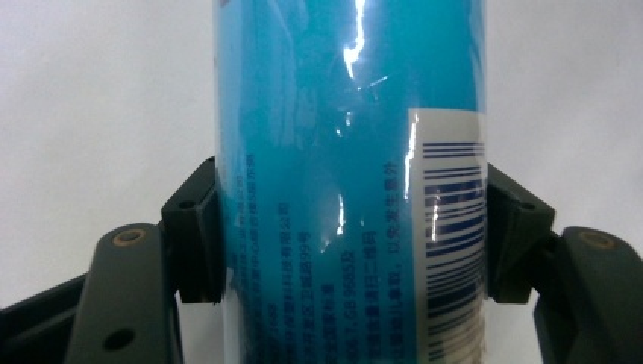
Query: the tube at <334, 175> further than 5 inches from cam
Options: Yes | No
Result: No
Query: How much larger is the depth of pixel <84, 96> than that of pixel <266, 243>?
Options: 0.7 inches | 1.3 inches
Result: 1.3 inches
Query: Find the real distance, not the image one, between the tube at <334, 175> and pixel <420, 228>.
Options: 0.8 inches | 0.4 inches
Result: 0.8 inches
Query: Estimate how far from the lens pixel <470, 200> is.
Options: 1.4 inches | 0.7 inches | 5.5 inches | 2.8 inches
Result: 2.8 inches
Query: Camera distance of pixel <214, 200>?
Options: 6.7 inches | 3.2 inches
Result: 3.2 inches
